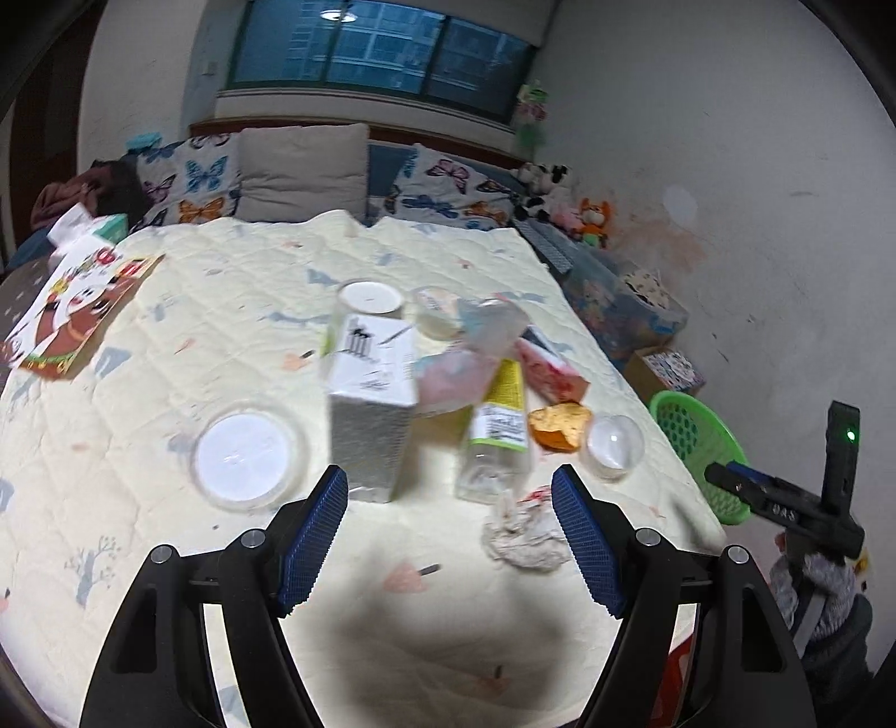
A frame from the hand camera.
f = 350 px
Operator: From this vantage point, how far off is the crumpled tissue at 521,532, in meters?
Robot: 0.20 m
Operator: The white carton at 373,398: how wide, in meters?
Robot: 0.04 m
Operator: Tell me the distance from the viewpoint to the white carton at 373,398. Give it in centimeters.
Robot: 15 cm
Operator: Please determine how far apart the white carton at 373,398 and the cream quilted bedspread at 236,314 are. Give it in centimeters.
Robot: 27 cm
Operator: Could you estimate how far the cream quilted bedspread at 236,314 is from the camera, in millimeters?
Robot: 319 mm
